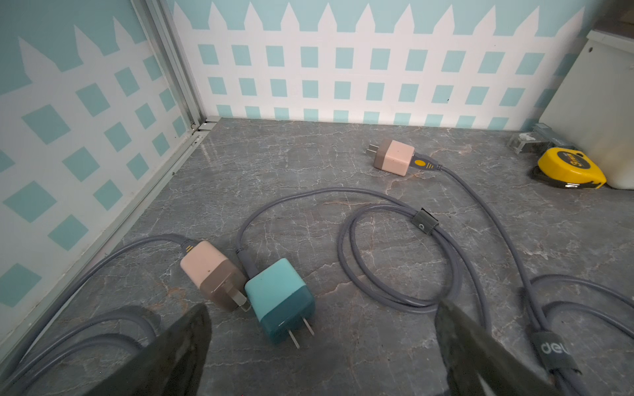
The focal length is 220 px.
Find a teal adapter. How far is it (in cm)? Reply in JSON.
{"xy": [279, 302], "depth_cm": 16.4}
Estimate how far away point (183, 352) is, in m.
0.08
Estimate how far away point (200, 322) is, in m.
0.09
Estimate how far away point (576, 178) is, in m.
0.27
